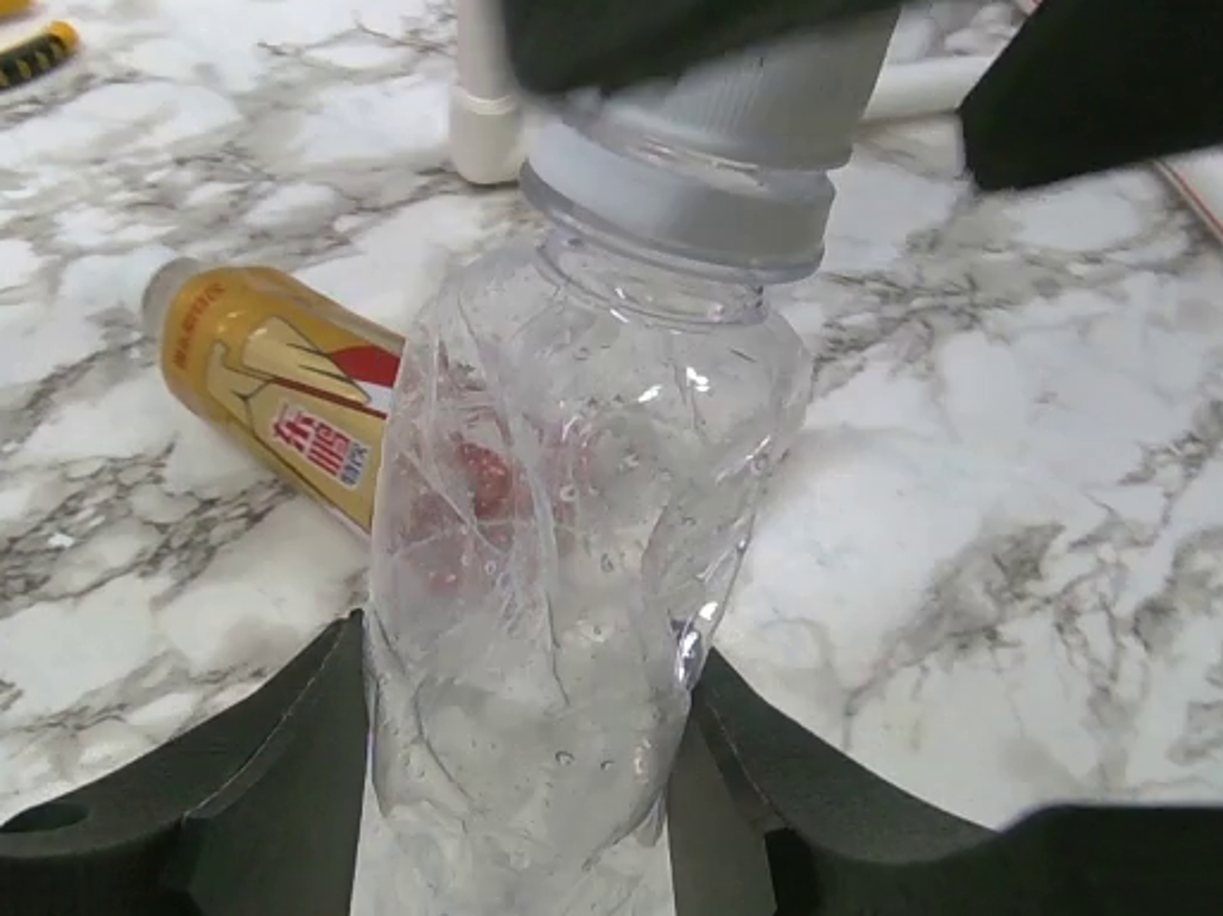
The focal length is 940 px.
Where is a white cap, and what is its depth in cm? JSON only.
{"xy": [704, 168], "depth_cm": 8.5}
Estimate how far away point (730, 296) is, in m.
0.094
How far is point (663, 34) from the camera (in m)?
0.077
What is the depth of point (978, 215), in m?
0.479
